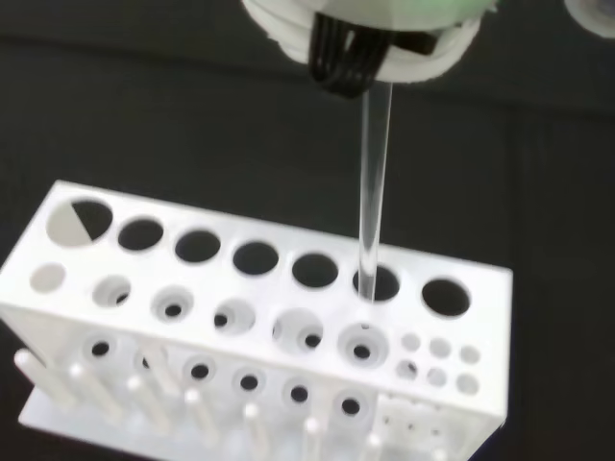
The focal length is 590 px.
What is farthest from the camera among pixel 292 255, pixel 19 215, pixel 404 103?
pixel 404 103

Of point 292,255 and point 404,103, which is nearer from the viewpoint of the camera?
point 292,255

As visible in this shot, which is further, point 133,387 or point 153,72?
point 153,72

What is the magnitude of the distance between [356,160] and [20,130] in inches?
9.76

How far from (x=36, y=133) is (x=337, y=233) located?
0.236 metres

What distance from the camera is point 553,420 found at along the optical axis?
1.055ft

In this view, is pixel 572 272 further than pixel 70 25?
No

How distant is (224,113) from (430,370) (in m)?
0.276

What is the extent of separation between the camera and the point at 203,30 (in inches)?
19.90

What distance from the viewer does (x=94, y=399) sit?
0.288 m

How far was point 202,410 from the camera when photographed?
0.265 meters

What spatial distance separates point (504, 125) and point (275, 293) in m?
0.267

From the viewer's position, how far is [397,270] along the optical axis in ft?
0.894

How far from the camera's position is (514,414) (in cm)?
32.3

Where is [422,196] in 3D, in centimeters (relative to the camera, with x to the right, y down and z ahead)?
(7.8, -2.4, 40.7)

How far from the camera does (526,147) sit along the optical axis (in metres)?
0.434

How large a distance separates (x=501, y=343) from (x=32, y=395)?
246 millimetres

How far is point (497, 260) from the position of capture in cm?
37.8

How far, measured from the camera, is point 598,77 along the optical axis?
1.569ft

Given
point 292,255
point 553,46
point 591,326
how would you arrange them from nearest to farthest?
point 292,255, point 591,326, point 553,46

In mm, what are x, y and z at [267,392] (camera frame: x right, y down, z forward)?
(-23, 88, 322)

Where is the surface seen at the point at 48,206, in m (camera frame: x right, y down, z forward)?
(-0.130, -0.012, 0.294)

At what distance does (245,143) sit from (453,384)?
253 mm
